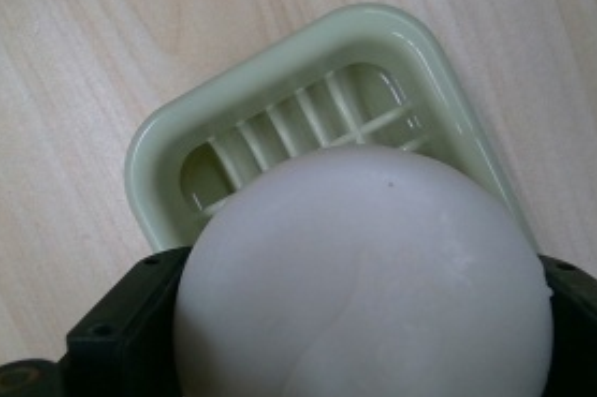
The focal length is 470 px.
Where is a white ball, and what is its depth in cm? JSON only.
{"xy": [363, 312], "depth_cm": 6.9}
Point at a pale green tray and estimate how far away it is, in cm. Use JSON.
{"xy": [353, 84], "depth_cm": 12.3}
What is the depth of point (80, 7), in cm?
13.9
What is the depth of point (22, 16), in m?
0.140
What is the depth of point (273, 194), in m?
0.074
